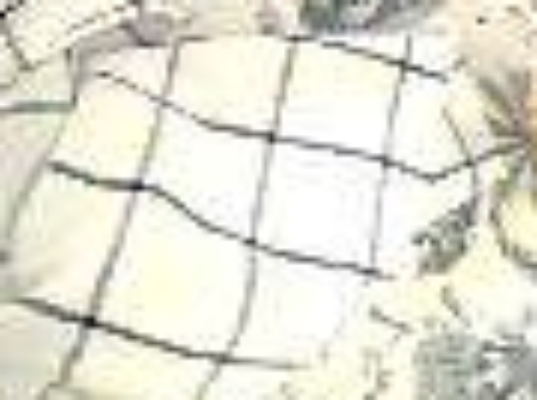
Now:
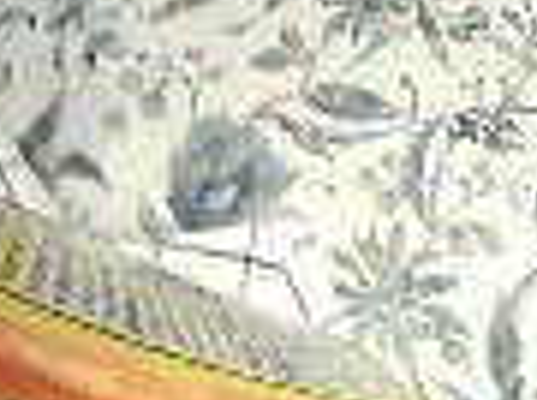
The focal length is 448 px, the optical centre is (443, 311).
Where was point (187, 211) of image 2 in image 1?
[321, 18]
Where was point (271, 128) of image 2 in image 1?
out of view
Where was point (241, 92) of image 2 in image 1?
out of view
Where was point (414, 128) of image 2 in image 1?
out of view
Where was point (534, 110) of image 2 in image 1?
out of view
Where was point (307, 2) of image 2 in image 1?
out of view
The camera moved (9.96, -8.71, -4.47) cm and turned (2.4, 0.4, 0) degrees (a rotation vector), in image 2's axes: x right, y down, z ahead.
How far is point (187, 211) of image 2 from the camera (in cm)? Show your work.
In image 1: (321, 18)
Lens distortion: too large to triangulate
Depth by eye ≈ 27.1 cm
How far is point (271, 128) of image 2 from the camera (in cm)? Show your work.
In image 1: out of view, so can't triangulate
Depth by eye ≈ 28.5 cm
